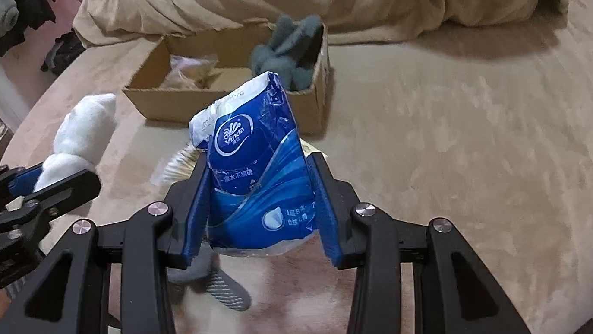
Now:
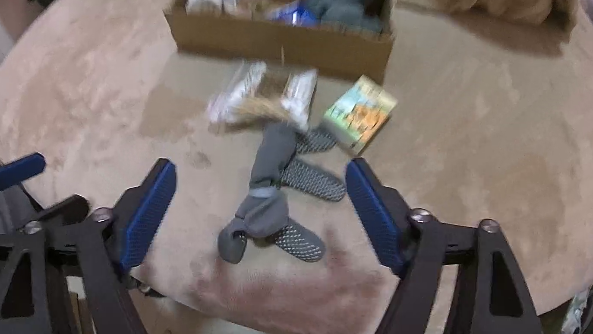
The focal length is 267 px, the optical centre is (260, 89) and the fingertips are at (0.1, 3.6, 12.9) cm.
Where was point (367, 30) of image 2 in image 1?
[298, 81]
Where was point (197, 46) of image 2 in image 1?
[157, 118]
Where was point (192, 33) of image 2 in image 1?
[150, 106]
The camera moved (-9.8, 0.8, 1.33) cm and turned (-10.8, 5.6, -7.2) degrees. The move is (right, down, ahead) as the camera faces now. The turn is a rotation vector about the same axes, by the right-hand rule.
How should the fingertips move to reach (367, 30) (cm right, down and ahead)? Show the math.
In image 1: (298, 81)
Lens distortion: too large to triangulate
Depth ~ 28.6 cm
Right of the camera ~ 12.4 cm
Down from the camera ~ -6.9 cm
Offset = (right, down, depth) - fingertips = (12.4, -6.9, 28.6) - (0.1, 3.6, 12.9) = (12.3, -10.5, 15.7) cm
Is that point where the fingertips would close? no
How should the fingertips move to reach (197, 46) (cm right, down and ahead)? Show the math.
In image 1: (157, 118)
Lens distortion: too large to triangulate
Depth ~ 32.3 cm
Right of the camera ~ -7.9 cm
Down from the camera ~ -5.3 cm
Offset = (right, down, depth) - fingertips = (-7.9, -5.3, 32.3) - (0.1, 3.6, 12.9) = (-8.0, -8.9, 19.4) cm
Is that point where the fingertips would close? no
